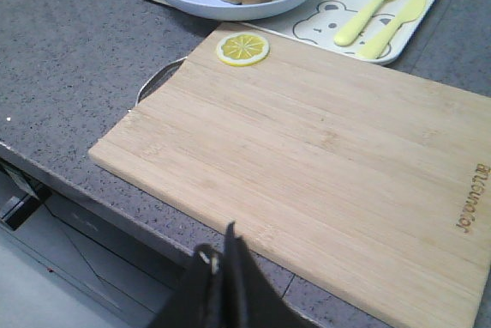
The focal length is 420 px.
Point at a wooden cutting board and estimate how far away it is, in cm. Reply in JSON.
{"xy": [311, 178], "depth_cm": 35.4}
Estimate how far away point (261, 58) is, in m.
0.453
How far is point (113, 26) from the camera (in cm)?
55.1
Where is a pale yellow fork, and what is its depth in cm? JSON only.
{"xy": [368, 9], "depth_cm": 50.5}
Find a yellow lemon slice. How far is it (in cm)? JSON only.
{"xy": [243, 49], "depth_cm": 46.5}
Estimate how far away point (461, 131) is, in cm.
36.9
